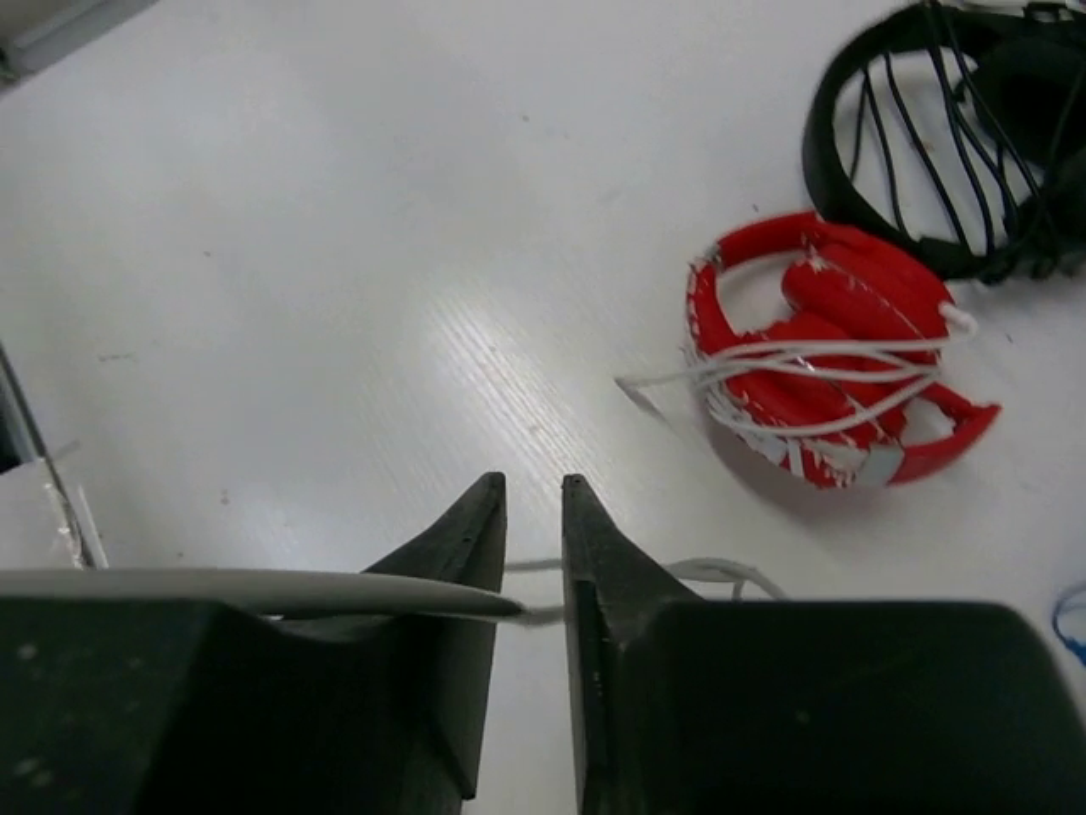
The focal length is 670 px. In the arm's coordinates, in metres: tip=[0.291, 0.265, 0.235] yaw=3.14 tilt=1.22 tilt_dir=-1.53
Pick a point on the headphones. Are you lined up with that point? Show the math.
Headphones: pixel (811, 389)
Going straight down, the gripper lands at: (594, 577)
Offset right in the picture ≈ 0.100 m
Offset up in the picture ≈ 0.070 m
Picture right, in the arm's axes = (cos(yaw), sin(yaw)) = (cos(3.14), sin(3.14)) = (-1.000, 0.002)
Picture up, in the arm's axes = (-sin(yaw), cos(yaw)) = (-0.002, -1.000)
Move = offset right × picture right + offset up × picture up = 0.100 × (-1.000, 0.002) + 0.070 × (-0.002, -1.000) = (-0.100, -0.070) m
New position = tip + move = (0.291, 0.265) + (-0.100, -0.070) = (0.191, 0.195) m
Length of the move = √((-0.100)² + (-0.070)²) = 0.122 m
Lined up (within 0.02 m)? 0.122 ≥ 0.02, so no
